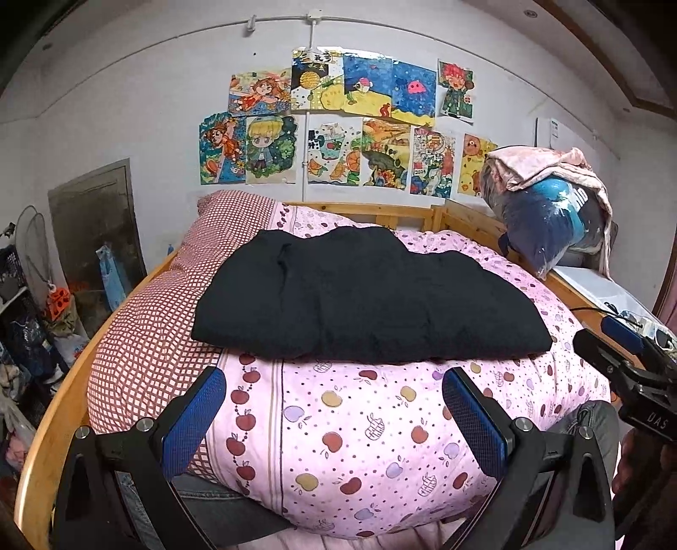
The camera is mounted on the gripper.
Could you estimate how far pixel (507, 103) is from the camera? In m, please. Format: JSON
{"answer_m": 1.008}
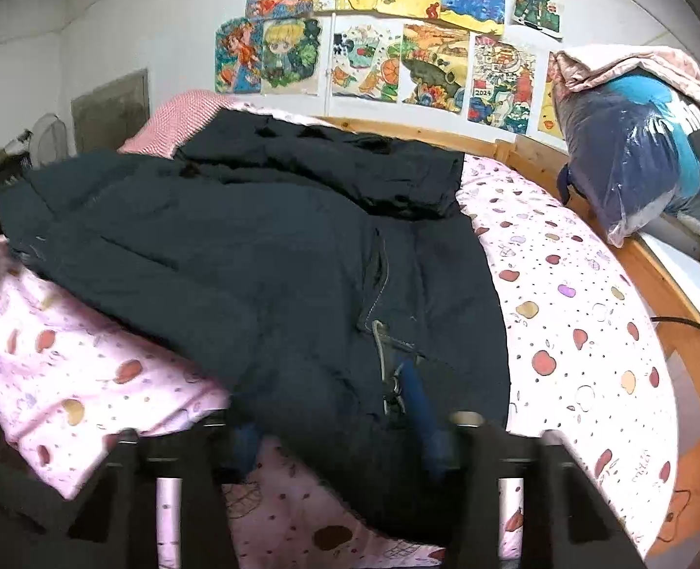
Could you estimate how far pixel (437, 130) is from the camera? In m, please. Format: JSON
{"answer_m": 0.999}
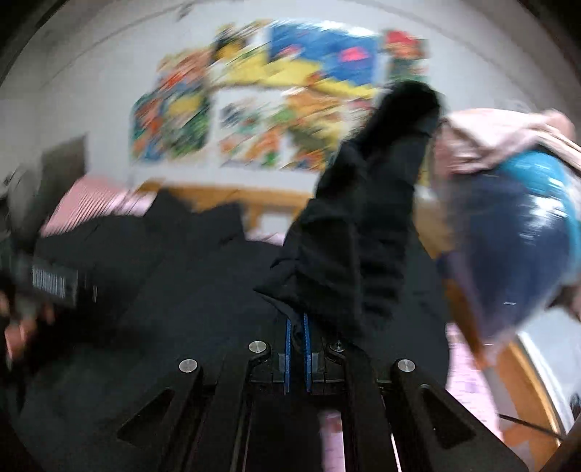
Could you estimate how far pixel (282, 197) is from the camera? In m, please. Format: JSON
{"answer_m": 0.907}
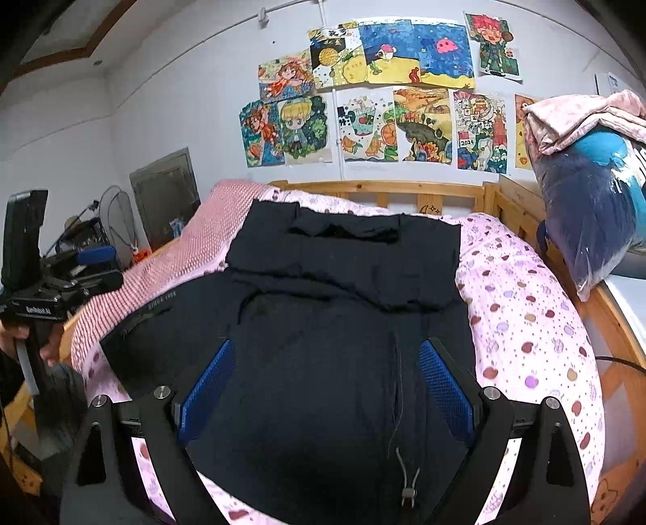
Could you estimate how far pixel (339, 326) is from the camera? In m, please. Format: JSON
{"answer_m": 0.308}
